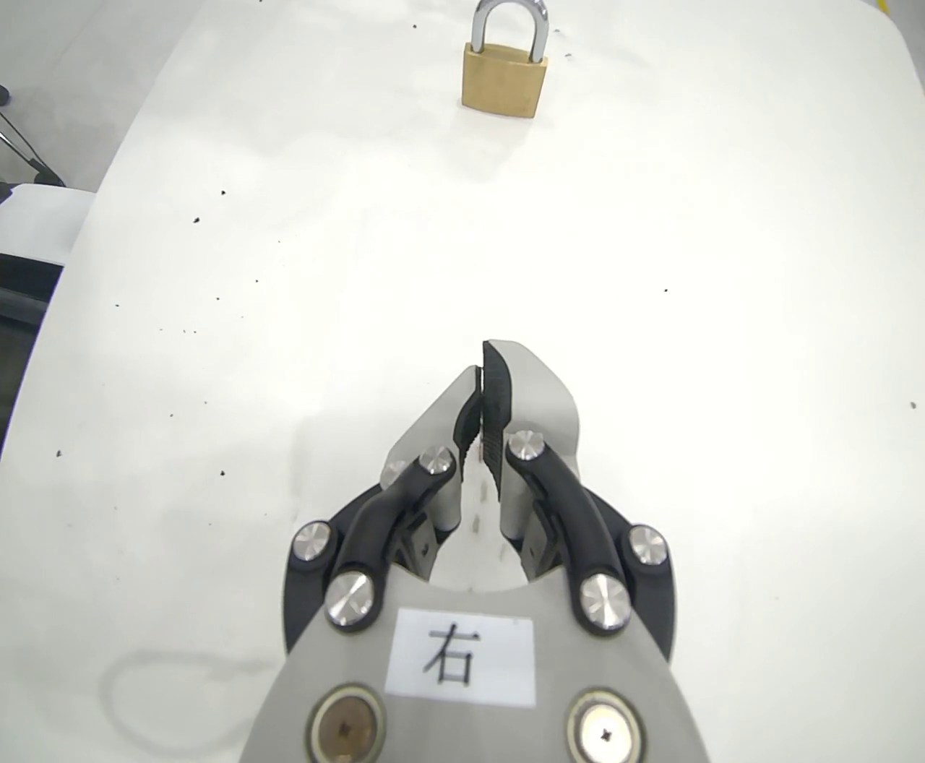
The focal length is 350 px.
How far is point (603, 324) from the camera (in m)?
0.18
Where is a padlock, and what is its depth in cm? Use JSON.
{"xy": [506, 78], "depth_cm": 18.5}
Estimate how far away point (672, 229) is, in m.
0.19
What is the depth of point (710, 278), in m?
0.19
